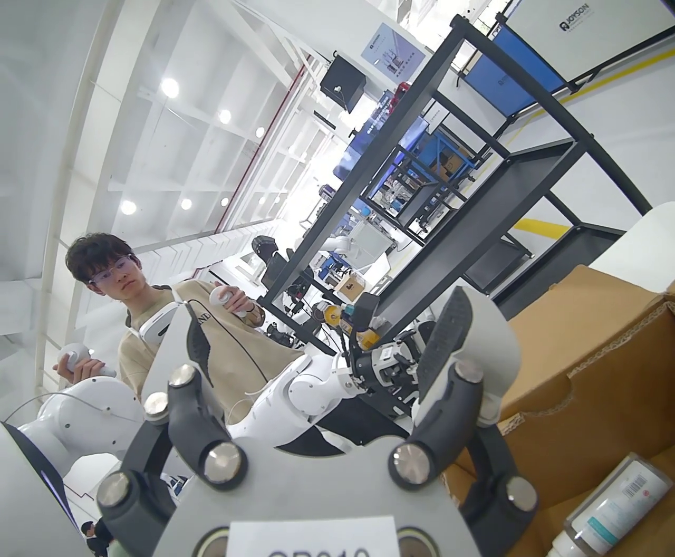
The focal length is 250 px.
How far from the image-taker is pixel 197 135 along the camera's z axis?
453.0cm

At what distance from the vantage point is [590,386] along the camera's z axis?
18.6cm

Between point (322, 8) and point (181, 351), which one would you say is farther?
point (322, 8)

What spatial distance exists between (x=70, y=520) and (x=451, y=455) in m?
0.496

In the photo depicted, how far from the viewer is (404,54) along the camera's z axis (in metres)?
2.903

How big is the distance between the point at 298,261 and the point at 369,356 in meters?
0.334

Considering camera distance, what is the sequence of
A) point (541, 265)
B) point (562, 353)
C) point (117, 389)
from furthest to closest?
point (541, 265), point (117, 389), point (562, 353)

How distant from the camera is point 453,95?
269.7 cm

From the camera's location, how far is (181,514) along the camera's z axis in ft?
0.164

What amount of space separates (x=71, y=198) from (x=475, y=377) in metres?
5.654

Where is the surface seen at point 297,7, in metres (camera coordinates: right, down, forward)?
(-0.400, -3.424, 2.929)

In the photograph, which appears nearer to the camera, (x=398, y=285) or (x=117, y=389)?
(x=117, y=389)

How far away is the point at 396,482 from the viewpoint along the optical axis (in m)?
0.054

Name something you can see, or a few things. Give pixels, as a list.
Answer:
- bottle [613,500]

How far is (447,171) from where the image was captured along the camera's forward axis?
2597mm

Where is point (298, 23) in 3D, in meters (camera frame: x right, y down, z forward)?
(-0.397, -3.278, 3.034)

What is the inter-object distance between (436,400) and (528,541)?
0.346 meters

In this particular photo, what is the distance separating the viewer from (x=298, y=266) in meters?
0.694
